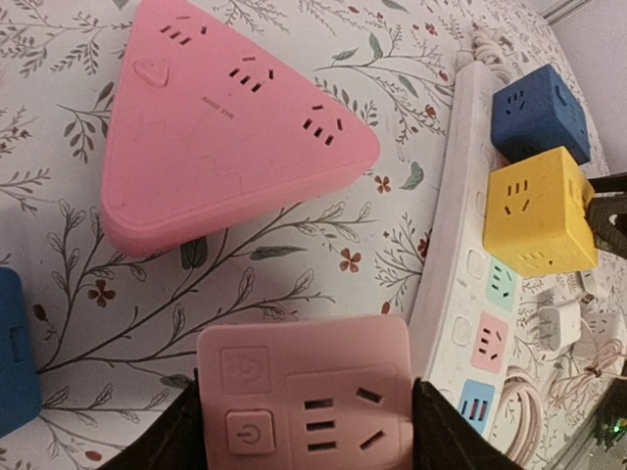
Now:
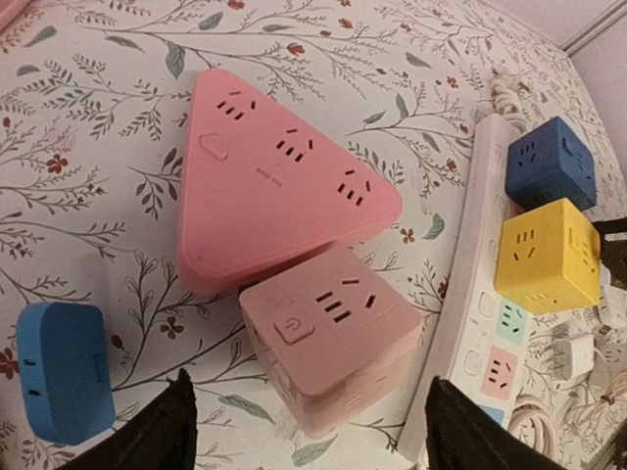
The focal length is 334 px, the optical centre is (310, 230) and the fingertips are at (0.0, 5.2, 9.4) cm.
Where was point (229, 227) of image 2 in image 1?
[164, 164]
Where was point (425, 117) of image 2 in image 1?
[401, 59]
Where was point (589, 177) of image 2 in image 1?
[582, 131]
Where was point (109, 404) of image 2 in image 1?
[33, 389]
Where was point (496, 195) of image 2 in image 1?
[481, 144]
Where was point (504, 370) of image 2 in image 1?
[494, 340]
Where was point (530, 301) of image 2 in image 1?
[522, 261]
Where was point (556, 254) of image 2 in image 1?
[556, 207]
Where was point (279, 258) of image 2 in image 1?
[229, 204]
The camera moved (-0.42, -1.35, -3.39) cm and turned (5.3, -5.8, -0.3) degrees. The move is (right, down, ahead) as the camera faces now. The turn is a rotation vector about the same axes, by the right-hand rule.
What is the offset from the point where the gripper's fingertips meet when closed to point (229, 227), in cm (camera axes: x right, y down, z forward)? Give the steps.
Match in image 1: (164, 164)
Lens distortion: too large to triangulate
Depth ≈ 14.8 cm
Right of the camera = (x - centre x) · depth / focal length = (229 - 310) · 14.8 / 334 = -3.6 cm
Down from the camera = (y - centre y) · depth / focal length = (227 - 230) · 14.8 / 334 = -0.1 cm
Offset = (right, down, depth) - fingertips = (-3.6, -0.1, 14.8) - (0.0, 5.2, 9.4) = (-3.6, -5.3, 5.4) cm
Between the fingers? no
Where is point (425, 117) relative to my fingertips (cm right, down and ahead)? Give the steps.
Match in image 1: (401, 59)
Lens distortion: too large to triangulate
Depth ≈ 27.4 cm
Right of the camera ≈ 10.2 cm
Down from the camera ≈ -10.1 cm
Offset = (right, down, depth) - fingertips = (10.2, -10.1, 27.4) - (0.0, 5.2, 9.4) = (10.2, -15.3, 18.0) cm
Between the fingers? no
